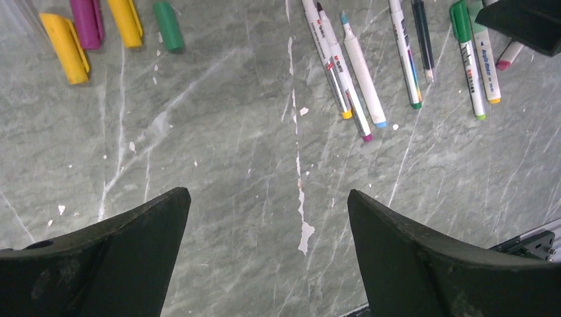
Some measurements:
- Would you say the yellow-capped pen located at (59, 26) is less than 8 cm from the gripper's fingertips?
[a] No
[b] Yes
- [a] No
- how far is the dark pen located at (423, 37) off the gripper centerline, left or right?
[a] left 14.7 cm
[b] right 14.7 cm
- [b] right 14.7 cm
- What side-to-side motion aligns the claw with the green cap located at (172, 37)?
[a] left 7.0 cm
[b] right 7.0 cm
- [a] left 7.0 cm
